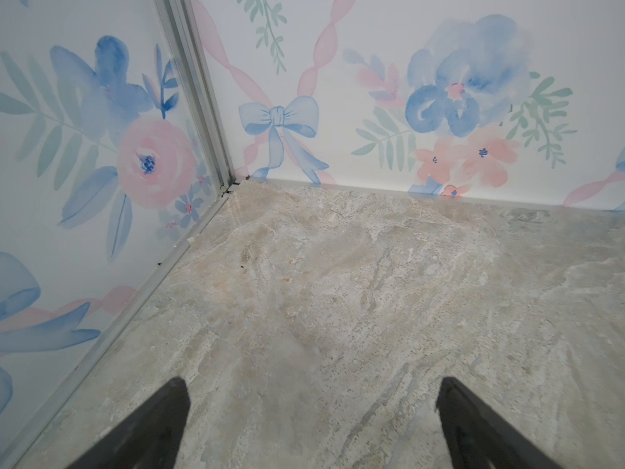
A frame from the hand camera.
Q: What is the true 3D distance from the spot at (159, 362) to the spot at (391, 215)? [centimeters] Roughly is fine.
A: 33 cm
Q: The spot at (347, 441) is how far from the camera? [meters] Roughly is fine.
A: 0.20 m
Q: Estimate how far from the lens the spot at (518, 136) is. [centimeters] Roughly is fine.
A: 37 cm
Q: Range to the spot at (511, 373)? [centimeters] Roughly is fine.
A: 23 cm
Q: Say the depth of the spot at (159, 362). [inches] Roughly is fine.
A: 10 in
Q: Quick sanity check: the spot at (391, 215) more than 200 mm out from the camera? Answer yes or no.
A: yes
